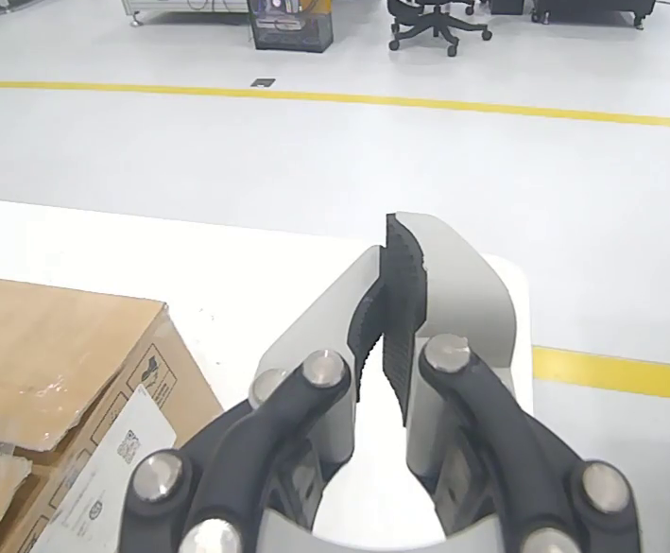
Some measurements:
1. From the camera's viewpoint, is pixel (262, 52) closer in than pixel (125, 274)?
No.
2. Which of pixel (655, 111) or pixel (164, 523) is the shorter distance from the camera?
Pixel (164, 523).
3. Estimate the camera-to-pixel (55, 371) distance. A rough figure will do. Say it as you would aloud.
Thirty-one centimetres.
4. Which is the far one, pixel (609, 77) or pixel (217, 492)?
Pixel (609, 77).
